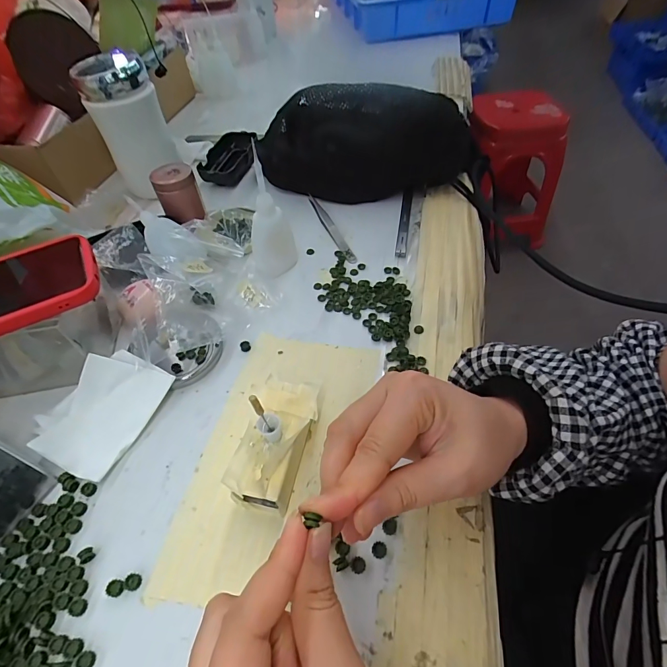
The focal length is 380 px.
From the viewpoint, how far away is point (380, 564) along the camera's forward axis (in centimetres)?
22.7

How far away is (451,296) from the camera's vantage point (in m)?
0.355

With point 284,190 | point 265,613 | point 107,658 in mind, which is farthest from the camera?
point 284,190

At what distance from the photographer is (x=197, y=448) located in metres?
0.279

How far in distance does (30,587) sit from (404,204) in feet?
1.495

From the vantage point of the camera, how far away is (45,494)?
0.259 m

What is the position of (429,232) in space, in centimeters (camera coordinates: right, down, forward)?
(10.5, -11.0, 41.6)

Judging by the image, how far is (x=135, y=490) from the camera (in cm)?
26.2

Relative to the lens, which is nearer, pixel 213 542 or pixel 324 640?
pixel 324 640

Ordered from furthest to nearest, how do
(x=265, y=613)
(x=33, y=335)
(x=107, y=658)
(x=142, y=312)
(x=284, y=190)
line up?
(x=284, y=190) > (x=142, y=312) > (x=33, y=335) > (x=107, y=658) > (x=265, y=613)

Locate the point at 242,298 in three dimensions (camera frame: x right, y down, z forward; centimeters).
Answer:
(-8.8, -3.3, 36.7)

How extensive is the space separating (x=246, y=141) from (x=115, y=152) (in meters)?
0.173

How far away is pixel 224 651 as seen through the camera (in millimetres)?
129

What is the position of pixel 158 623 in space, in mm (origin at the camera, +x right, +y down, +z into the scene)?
(-99, 164, 216)

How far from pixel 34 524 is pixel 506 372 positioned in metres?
0.327

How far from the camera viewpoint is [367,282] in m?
0.374

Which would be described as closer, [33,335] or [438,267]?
[33,335]

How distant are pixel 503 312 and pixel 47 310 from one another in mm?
1353

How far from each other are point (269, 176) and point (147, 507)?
15.14 inches

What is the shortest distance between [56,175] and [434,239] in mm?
456

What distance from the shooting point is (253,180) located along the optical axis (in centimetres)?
49.2

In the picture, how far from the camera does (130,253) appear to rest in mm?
383

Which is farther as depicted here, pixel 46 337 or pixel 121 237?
pixel 121 237
